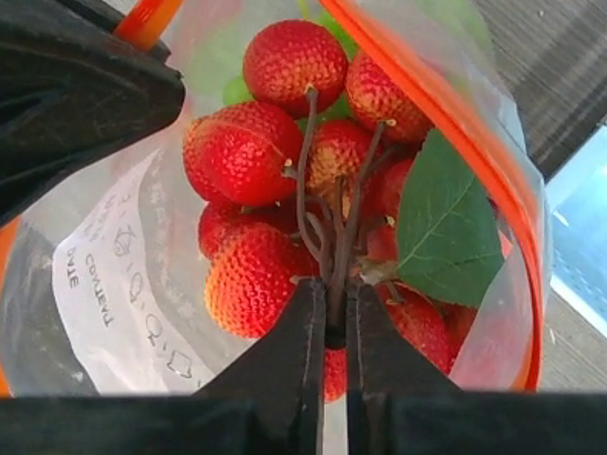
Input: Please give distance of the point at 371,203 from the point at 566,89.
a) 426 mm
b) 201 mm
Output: b) 201 mm
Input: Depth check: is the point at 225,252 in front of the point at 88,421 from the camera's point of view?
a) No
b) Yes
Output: a) No
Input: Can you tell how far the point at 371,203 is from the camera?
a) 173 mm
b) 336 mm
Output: a) 173 mm
